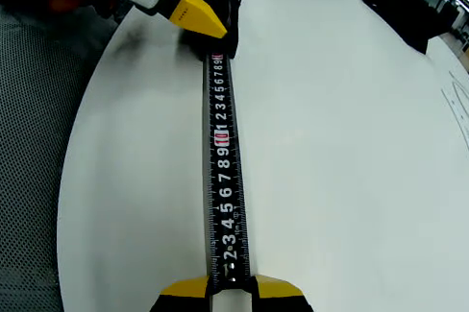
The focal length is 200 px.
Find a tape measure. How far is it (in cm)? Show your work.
Pixel: (225, 228)
Endpoints: (205, 174), (240, 171)
Apparent span = sqrt((240 - 205)^2 + (174 - 171)^2) = 35 px
Actual span ≈ 2.3 cm
Depth = focal length * actual span / apparent span = 200 * 2.3 / 35 = 13.1 cm
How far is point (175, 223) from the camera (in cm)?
13.7
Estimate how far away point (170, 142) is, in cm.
15.6
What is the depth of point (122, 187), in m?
0.15
